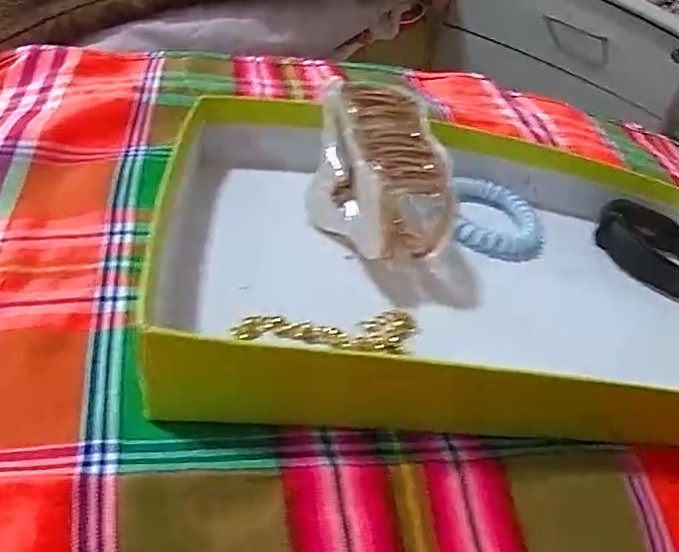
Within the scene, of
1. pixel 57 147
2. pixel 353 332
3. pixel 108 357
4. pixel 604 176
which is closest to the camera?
pixel 108 357

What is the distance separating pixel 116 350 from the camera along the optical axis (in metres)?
0.177

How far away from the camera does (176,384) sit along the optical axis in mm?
151

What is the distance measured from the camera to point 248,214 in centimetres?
24.3

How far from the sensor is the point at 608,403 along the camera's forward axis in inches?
6.60

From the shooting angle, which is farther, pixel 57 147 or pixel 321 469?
pixel 57 147

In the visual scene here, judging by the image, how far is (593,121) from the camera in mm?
422

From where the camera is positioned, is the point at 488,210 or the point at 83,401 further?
the point at 488,210

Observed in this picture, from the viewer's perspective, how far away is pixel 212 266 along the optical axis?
214 mm

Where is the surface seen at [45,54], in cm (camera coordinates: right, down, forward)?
(-17.3, -14.7, 32.9)

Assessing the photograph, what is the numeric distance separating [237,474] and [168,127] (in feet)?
0.654

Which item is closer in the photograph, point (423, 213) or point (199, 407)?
point (199, 407)

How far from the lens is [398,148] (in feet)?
0.700

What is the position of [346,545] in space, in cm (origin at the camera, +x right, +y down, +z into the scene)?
(0.2, 6.6, 14.1)

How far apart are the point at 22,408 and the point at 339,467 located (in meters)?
0.091

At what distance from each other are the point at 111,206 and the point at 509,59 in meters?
0.840

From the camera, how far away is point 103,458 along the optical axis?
0.146 meters

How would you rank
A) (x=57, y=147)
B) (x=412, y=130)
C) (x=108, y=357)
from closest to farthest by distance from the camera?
1. (x=108, y=357)
2. (x=412, y=130)
3. (x=57, y=147)

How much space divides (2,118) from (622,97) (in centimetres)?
86.7

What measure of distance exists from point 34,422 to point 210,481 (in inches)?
2.11

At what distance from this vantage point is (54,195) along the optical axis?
234mm

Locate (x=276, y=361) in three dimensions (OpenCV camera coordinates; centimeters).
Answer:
(-1.5, 2.1, 14.7)

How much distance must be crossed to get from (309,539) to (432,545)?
3.3cm
